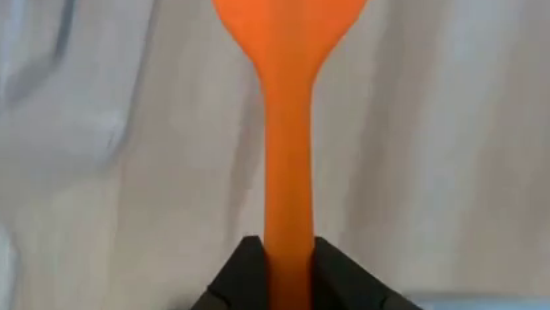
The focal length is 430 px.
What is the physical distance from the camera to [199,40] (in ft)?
0.56

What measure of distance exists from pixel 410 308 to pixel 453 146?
114mm

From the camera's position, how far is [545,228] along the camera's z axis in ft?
0.56

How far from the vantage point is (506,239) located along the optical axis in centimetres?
17.1

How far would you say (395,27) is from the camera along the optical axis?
0.547ft

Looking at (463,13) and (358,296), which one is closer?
(358,296)

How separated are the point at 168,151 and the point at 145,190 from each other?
0.064 feet

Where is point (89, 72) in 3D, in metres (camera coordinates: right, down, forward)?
(-0.076, -0.034, 0.173)

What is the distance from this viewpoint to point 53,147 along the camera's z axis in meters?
0.18

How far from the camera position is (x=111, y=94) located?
0.570 ft

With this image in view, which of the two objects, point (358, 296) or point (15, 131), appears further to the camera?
point (15, 131)

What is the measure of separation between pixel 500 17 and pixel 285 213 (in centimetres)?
12.8

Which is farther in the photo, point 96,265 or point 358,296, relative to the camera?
point 96,265

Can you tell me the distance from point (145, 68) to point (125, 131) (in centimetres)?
2.7

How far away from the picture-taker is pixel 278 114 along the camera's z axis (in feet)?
0.30

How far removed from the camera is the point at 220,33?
6.68 inches

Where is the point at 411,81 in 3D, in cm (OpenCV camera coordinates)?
(5.1, -2.8, 16.8)

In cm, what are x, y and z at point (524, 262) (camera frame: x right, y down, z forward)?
(9.7, 4.3, 17.2)

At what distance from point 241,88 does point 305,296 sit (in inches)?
4.12

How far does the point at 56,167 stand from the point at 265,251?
125mm

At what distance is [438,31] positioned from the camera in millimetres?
166
